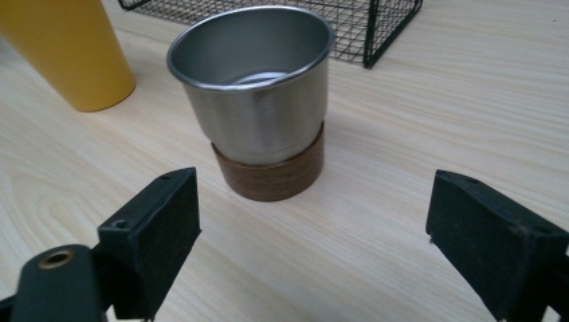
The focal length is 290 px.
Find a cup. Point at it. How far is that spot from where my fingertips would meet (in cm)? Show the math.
Where the fingertips would meet: pixel (307, 178), depth ≈ 11.2 cm
Cup: pixel (247, 58), depth ≈ 18.0 cm
Forward = object depth - fingertip depth = 18.0 - 11.2 = 6.8 cm
Right of the fingertips ≈ -3.1 cm
Down from the fingertips ≈ -7.0 cm
Total distance = √(forward² + right² + down²) = √(6.8² + (-3.1)² + (-7.0)²) = 10.2 cm
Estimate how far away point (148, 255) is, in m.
0.067
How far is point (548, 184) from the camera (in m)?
0.166
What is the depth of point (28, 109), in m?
0.269
